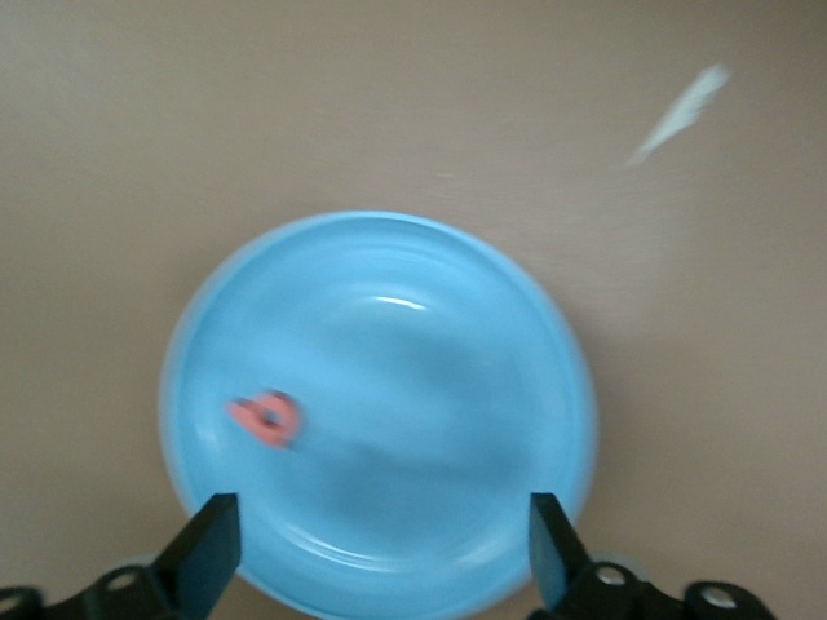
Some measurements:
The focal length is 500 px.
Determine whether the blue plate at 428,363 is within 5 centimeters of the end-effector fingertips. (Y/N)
N
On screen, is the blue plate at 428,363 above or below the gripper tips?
above
